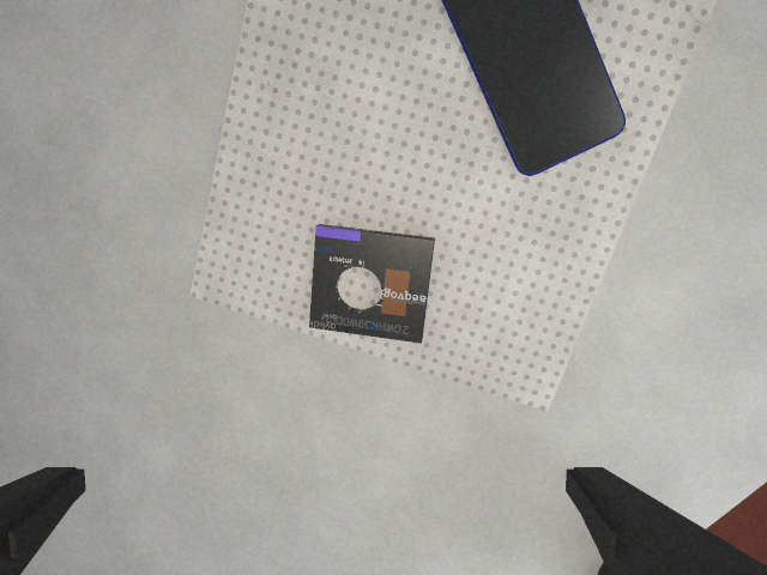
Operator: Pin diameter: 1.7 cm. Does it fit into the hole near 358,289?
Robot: yes
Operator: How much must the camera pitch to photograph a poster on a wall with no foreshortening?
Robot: 74°
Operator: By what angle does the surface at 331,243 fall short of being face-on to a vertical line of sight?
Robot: 0°
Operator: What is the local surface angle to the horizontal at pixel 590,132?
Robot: 0°
